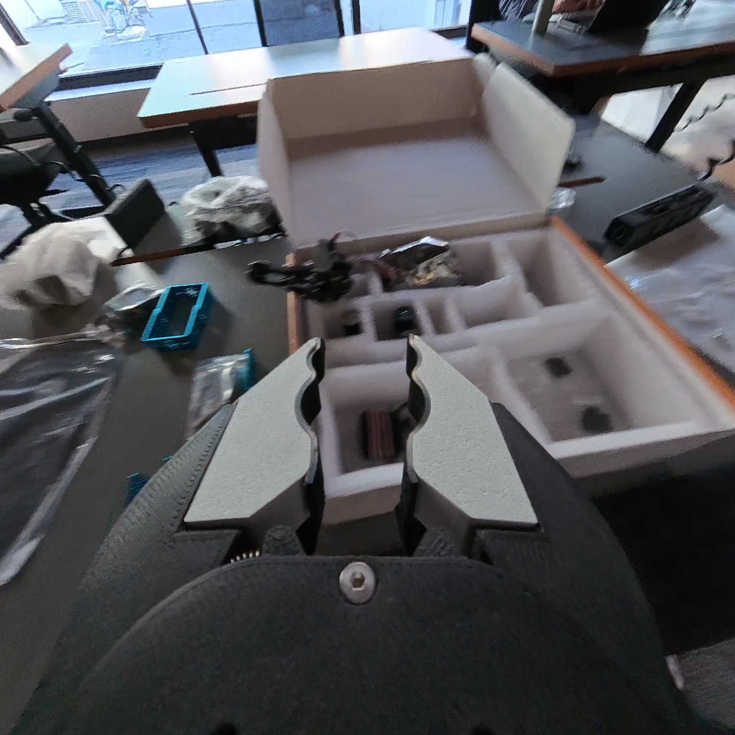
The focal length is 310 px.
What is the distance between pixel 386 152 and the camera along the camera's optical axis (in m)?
0.477

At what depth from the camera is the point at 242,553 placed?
6.2 centimetres

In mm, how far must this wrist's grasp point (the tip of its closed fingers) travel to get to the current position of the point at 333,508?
145

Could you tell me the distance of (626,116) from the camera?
93.45 inches

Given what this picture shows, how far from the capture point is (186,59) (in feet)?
4.558

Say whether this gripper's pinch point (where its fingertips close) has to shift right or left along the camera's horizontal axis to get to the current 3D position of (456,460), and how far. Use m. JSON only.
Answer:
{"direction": "right", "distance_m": 0.022}

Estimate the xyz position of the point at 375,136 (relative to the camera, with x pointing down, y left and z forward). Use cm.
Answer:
(-37.9, -1.3, 50.6)

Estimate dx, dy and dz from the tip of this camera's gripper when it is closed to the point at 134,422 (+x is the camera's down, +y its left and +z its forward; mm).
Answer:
(76, 261, 193)

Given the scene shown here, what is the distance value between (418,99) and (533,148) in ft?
0.772

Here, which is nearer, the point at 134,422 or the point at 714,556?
the point at 714,556

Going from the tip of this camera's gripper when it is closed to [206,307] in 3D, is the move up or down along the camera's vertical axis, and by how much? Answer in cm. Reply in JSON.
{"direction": "up", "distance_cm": 6.9}

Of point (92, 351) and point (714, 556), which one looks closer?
point (714, 556)

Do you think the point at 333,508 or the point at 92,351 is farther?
the point at 92,351

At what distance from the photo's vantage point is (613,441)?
23.5 cm

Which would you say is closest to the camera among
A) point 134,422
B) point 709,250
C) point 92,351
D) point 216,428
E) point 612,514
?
point 216,428

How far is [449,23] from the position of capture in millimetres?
2685

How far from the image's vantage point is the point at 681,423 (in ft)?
0.789

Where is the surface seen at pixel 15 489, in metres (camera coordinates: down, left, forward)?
(0.122, 0.353, 0.309)

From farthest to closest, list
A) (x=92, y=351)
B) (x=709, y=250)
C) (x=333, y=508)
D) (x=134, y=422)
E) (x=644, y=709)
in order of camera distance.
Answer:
(x=709, y=250) > (x=92, y=351) > (x=134, y=422) > (x=333, y=508) > (x=644, y=709)

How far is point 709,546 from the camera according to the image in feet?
0.771

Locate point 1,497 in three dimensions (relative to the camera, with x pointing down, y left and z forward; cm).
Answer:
(12.9, 36.1, 30.4)

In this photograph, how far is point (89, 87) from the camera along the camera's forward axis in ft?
8.077

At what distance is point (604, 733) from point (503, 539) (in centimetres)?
2.5

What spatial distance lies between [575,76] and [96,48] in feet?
10.930

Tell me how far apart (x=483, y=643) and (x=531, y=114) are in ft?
1.780

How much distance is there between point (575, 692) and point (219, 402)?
343mm

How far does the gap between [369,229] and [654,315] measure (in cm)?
30.7
